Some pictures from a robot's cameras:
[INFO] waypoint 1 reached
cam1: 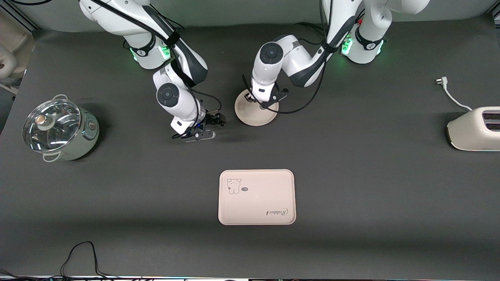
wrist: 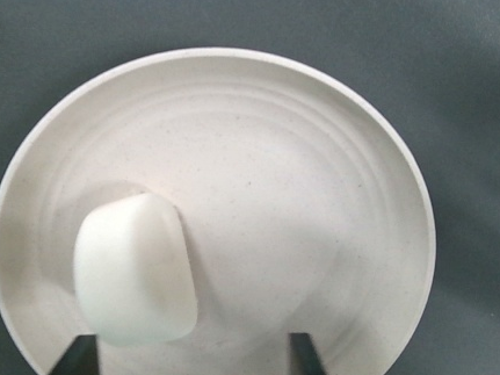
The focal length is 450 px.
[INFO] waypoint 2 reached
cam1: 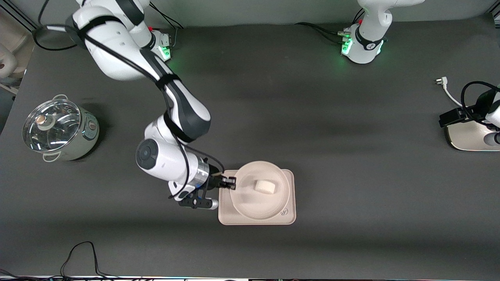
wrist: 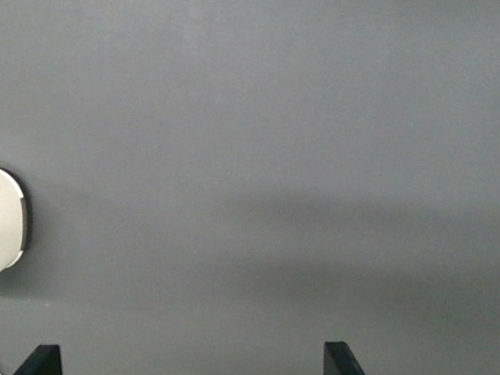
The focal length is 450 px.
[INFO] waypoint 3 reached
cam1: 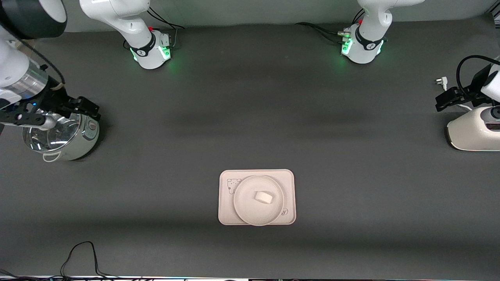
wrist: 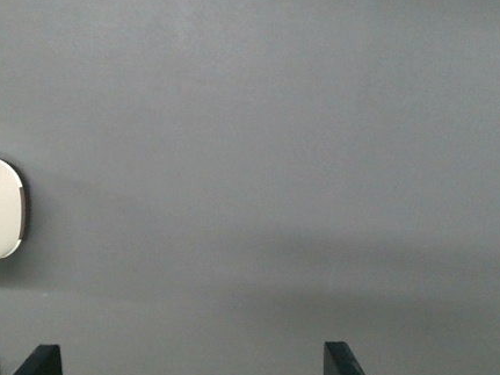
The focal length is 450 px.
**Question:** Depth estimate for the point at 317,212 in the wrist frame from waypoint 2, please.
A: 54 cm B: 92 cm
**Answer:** A

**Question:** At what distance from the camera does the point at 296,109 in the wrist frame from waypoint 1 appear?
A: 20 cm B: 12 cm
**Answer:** A

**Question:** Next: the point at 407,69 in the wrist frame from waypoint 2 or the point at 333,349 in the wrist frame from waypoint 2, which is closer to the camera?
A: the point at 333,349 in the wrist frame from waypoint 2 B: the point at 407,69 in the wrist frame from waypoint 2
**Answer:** A

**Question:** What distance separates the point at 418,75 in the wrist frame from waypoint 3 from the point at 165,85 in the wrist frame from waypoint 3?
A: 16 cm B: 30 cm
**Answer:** B

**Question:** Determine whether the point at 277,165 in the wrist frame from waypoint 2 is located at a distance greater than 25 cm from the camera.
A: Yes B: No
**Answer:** A

